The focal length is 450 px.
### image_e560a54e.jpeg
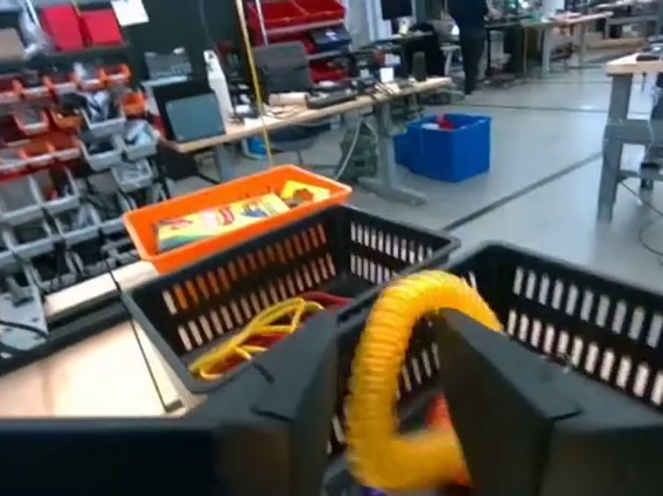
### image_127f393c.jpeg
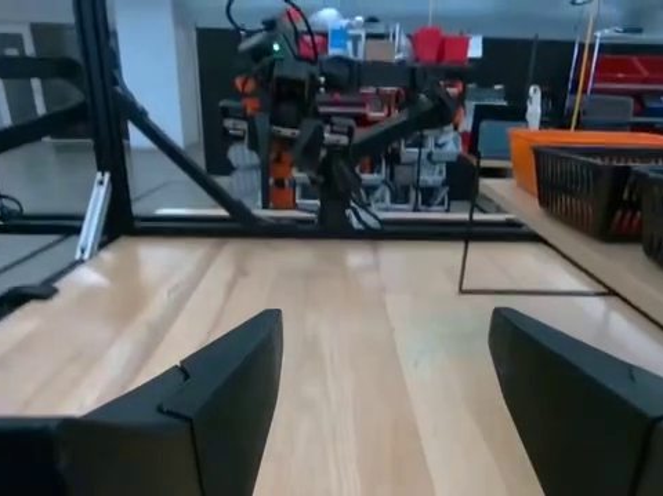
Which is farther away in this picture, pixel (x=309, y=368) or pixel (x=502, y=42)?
pixel (x=502, y=42)

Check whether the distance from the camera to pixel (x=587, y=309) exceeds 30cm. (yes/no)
yes

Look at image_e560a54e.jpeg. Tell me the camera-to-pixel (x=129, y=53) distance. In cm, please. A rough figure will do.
~195cm

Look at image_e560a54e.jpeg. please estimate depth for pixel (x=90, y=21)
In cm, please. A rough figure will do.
~185cm

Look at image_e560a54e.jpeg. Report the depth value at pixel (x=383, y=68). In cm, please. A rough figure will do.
~295cm

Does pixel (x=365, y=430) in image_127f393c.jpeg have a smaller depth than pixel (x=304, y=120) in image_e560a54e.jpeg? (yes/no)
yes

